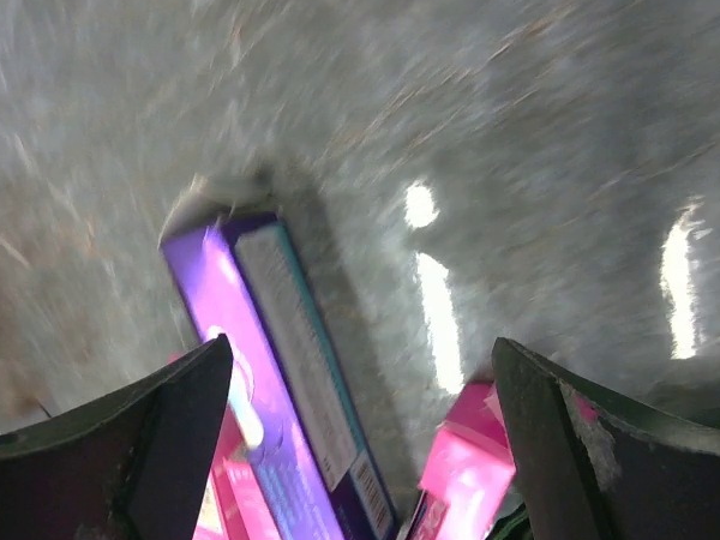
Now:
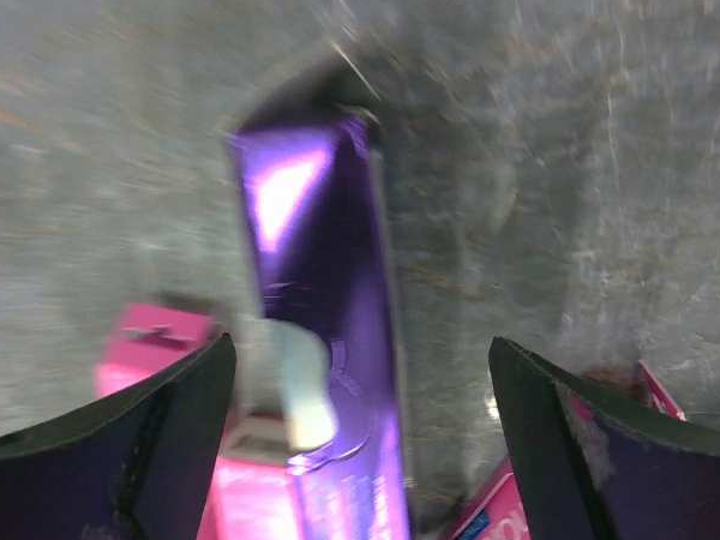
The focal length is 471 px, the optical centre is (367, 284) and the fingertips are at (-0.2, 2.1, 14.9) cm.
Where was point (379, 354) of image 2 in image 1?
[276, 375]
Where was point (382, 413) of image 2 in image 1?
[286, 418]
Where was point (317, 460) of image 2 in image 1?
[259, 454]
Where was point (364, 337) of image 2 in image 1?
[264, 364]
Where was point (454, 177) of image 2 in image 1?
[337, 235]
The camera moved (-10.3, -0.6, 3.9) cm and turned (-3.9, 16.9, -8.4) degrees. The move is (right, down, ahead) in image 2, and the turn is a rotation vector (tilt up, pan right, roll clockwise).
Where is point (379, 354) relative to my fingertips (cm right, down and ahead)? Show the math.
Match in image 1: (276, 375)
Lens distortion: small
Without the rotation = (276, 375) rotated by (3.9, -16.9, 8.4) degrees = (109, 324)
Shift in x = 109 − 379 = -270 px
Pixels from centre = 109 − 367 = -258 px
Depth = (focal length × move right − pixels from centre × move ahead) ÷ shift = (471 × (-10.3) − (-258) × 3.9) ÷ (-270) = (-4851.3 − (-1006.2)) ÷ (-270) = -3845.1 ÷ (-270) = 14.2 cm
Right of the camera = (x − centre x) × depth ÷ focal length = (379 − 367) × 14.2 ÷ 471 = 0.4 cm
Down from the camera = (y − centre y) × depth ÷ focal length = (354 − 284) × 14.2 ÷ 471 = 2.1 cm
From the fingertips = (right, down, depth) − fingertips = (0.4, 2.1, 14.2) − (-0.2, 2.1, 14.9) = (0.6, 0.0, -0.7) cm
Between the fingers? yes
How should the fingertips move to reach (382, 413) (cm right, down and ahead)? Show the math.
Match in image 1: (286, 418)
Lens distortion: small
Without the rotation = (286, 418) rotated by (3.9, -16.9, 8.4) degrees = (115, 371)
Shift in x = 115 − 382 = -267 px
Pixels from centre = 115 − 367 = -252 px
Depth = (focal length × move right − pixels from centre × move ahead) ÷ shift = (471 × (-10.3) − (-252) × 3.9) ÷ (-267) = (-4851.3 − (-982.8)) ÷ (-267) = -3868.5 ÷ (-267) = 14.5 cm
Right of the camera = (x − centre x) × depth ÷ focal length = (382 − 367) × 14.5 ÷ 471 = 0.5 cm
Down from the camera = (y − centre y) × depth ÷ focal length = (413 − 284) × 14.5 ÷ 471 = 4.0 cm
From the fingertips = (right, down, depth) − fingertips = (0.5, 4.0, 14.5) − (-0.2, 2.1, 14.9) = (0.7, 1.9, -0.4) cm
Between the fingers? yes
